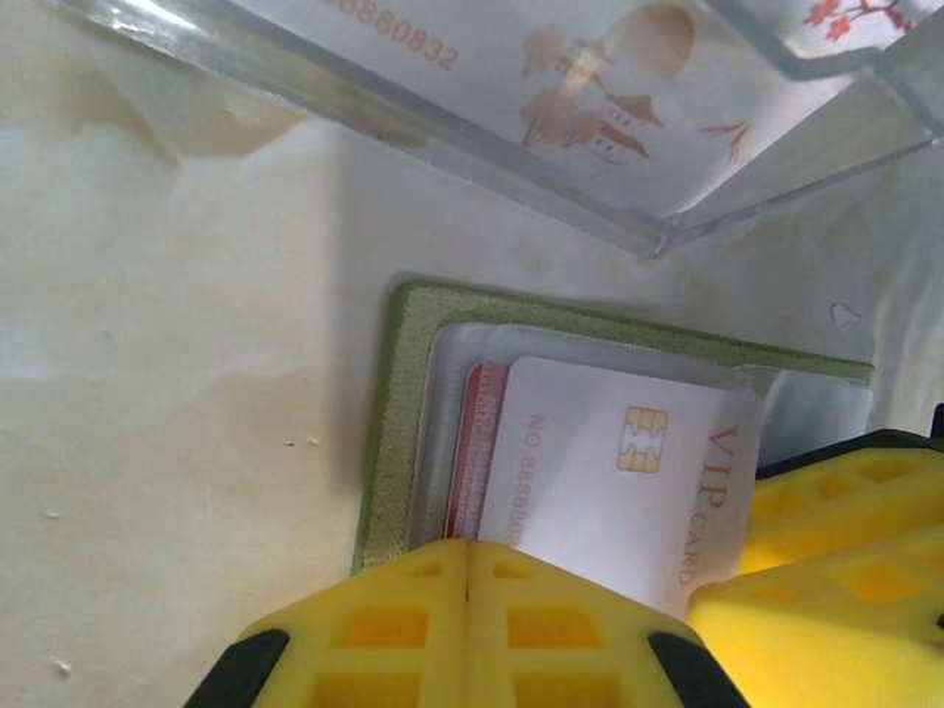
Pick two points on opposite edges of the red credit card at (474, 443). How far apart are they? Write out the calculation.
True size: about 2.7 cm
Edge pixels: (458, 536), (489, 363)
Apparent size = sqrt((489 - 458)^2 + (536 - 363)^2) = 176 px
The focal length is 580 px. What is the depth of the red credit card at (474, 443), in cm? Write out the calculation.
Depth = focal length * true size / apparent size = 580 * 2.7 / 176 = 8.9 cm
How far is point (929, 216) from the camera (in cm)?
17.9
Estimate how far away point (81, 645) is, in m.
0.074
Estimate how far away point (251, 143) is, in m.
0.075
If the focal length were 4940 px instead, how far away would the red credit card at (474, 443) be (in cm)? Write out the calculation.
Depth = focal length * true size / apparent size = 4940 * 2.7 / 176 = 75.8 cm
